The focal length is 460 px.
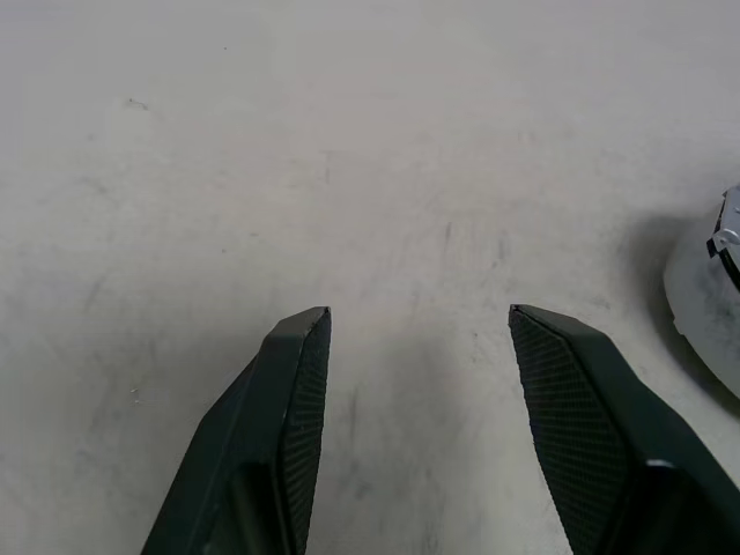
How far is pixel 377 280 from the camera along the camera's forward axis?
14.8 cm

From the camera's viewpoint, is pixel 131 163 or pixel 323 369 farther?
pixel 131 163

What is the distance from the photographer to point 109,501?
10.5 centimetres

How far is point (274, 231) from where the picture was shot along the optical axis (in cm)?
15.4

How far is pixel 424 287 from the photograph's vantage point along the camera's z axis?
5.87 inches

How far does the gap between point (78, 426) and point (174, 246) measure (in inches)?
2.30

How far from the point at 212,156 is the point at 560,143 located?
14.9 centimetres

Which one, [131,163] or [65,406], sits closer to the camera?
[65,406]

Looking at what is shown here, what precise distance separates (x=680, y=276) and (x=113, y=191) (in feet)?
0.623

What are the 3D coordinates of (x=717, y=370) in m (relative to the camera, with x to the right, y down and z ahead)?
(0.103, 0.027, 0.134)

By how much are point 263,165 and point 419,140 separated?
0.212 ft

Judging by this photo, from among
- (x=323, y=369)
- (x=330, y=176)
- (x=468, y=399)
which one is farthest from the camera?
(x=330, y=176)

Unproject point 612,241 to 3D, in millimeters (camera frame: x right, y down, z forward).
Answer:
(92, -15, 174)

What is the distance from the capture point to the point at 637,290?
0.533ft

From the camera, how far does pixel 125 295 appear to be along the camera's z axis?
0.135 m

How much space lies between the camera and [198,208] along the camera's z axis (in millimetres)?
155

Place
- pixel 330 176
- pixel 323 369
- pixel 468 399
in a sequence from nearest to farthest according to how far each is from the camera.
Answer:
pixel 323 369, pixel 468 399, pixel 330 176

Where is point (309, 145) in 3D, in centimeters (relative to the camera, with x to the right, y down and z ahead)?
(-2.4, -5.3, 17.8)

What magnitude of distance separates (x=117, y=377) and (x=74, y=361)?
0.013 metres

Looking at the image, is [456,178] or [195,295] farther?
[456,178]

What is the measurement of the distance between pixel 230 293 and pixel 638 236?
0.154m

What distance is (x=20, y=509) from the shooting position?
10.1 centimetres

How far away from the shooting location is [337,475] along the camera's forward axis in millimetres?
114
